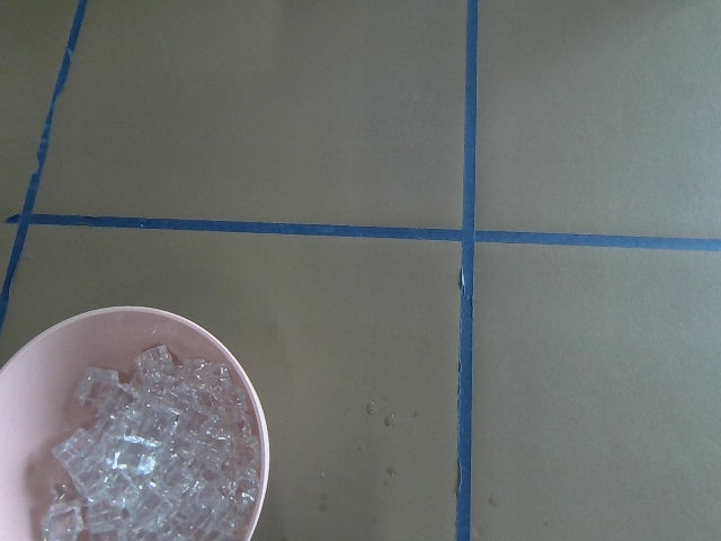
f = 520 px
What is the distance between the camera and pixel <573, 149>? No need to be exact.

about 0.46 meters

Is it pixel <586, 163> or pixel <651, 508> that's farther from the camera?

pixel <586, 163>

Tell me how far into the scene pixel <156, 388> sits, measured from the camera. No need to be exact.

about 0.39 meters

